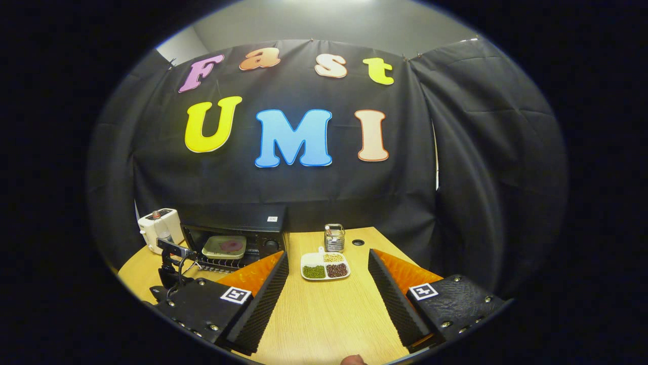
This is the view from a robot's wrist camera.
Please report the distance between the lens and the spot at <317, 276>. I'd estimate 40.9 centimeters.
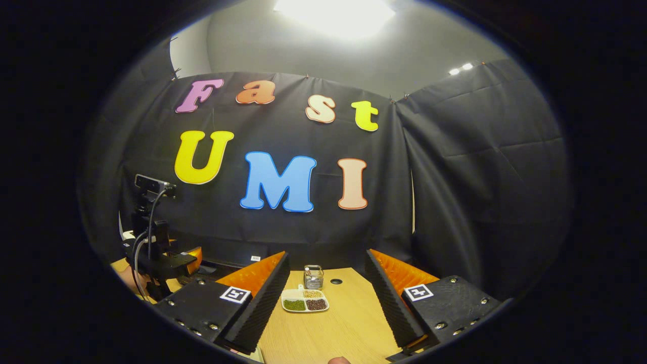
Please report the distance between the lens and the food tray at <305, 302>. I'd estimate 40.2 centimeters.
